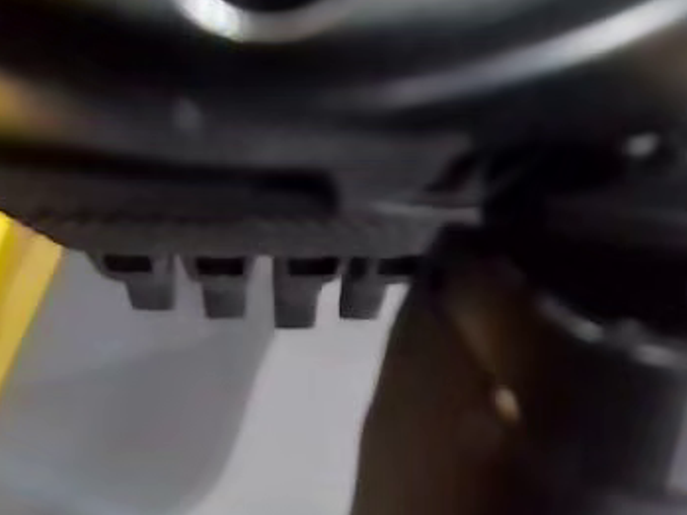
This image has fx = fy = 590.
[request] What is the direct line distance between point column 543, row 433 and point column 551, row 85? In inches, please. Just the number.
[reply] 1.1
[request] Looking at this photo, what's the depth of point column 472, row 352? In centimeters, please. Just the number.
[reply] 5.5
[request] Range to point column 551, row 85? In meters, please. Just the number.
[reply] 0.053
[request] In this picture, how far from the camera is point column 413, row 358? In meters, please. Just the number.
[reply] 0.062
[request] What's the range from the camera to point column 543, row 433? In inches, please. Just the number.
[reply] 1.9
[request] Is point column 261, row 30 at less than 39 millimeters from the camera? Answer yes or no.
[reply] no
